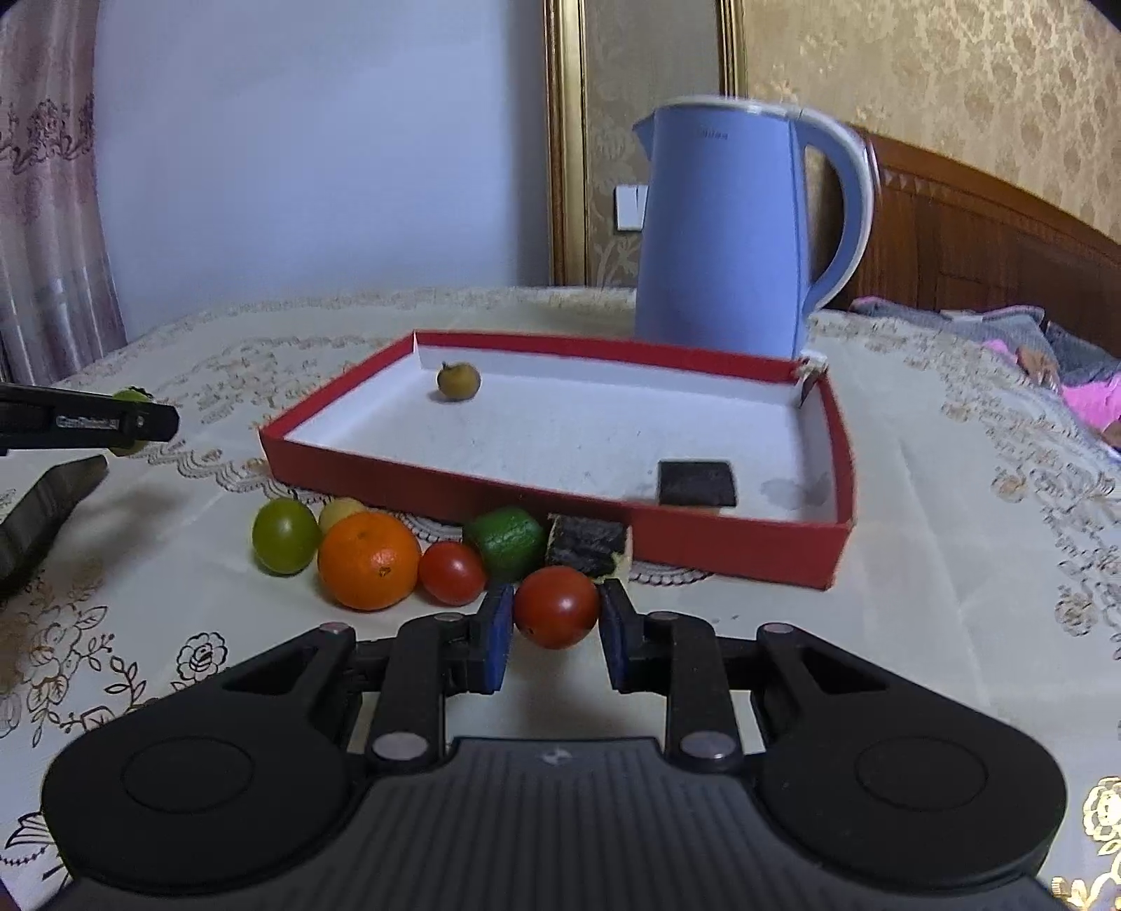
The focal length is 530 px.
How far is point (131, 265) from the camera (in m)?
1.003
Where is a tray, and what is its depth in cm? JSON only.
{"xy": [561, 502], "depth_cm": 21.5}
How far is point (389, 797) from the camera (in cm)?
4.7
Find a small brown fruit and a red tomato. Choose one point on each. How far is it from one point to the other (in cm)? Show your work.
Small brown fruit: at (459, 380), depth ~ 35.8 cm
Red tomato: at (558, 607), depth ~ 13.0 cm
Gap in the image plane ~ 11.7 cm
Depth gap = 35.8 - 13.0 = 22.8 cm
Total distance = sqrt(gap in the image plane**2 + depth gap**2) = sqrt(11.7**2 + 22.8**2) = 25.6 cm
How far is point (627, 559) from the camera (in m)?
0.194
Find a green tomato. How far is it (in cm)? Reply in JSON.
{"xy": [286, 537], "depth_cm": 21.3}
